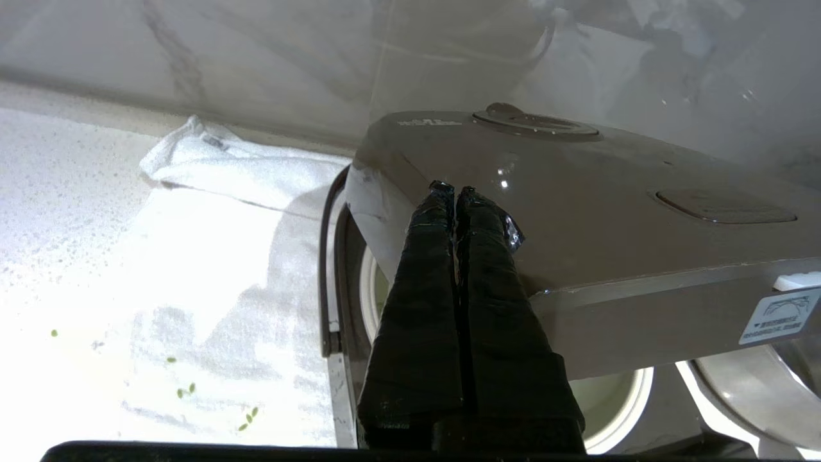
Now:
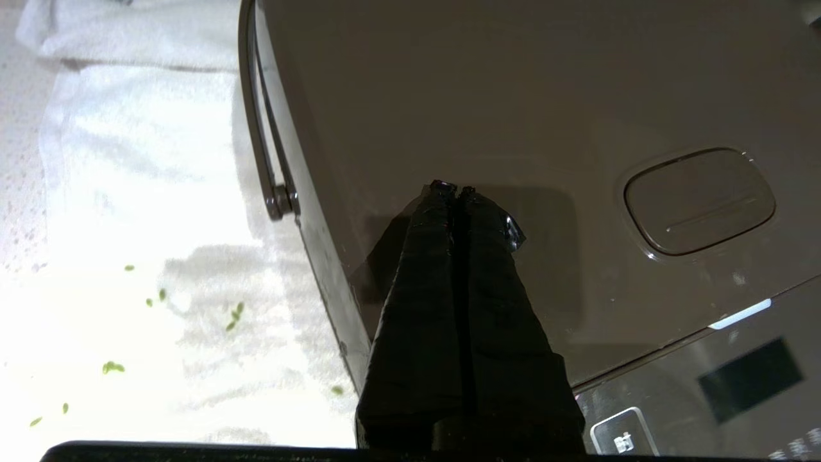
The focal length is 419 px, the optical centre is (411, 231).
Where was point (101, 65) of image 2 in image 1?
[190, 189]
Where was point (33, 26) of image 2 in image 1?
[155, 159]
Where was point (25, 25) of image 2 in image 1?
[150, 157]
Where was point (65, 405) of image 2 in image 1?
out of view
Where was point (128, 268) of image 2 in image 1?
[169, 359]
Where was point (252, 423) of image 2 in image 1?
out of view
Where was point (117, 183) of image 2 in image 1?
[178, 285]
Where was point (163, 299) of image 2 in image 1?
[190, 392]
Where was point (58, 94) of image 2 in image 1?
[153, 206]
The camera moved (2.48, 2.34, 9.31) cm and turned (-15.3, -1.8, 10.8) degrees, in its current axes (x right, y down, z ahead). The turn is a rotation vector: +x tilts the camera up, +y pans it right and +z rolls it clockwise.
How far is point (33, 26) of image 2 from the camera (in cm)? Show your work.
Same point in image 1: (155, 159)
Lens distortion: small
With the camera's turn undone = (155, 159) rotated by (15.3, 1.8, -10.8) degrees = (136, 92)
Disparity in x = 136 - 33 = 103 px
Pixels from centre = 136 - 411 = -275 px
Depth = (focal length × move right - pixels from centre × move ahead) / disparity = (419 × 2.48 - (-275) × 9.31) / 103 = (1039.12 - (-2560.25)) / 103 = 3599.37 / 103 = 34.9 cm
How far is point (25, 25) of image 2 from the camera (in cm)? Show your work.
Same point in image 1: (150, 157)
Lens distortion: small
With the camera's turn undone = (150, 157) rotated by (15.3, 1.8, -10.8) degrees = (130, 90)
Disparity in x = 130 - 25 = 105 px
Pixels from centre = 130 - 411 = -281 px
Depth = (focal length × move right - pixels from centre × move ahead) / disparity = (419 × 2.48 - (-281) × 9.31) / 105 = (1039.12 - (-2616.11)) / 105 = 3655.23 / 105 = 34.8 cm
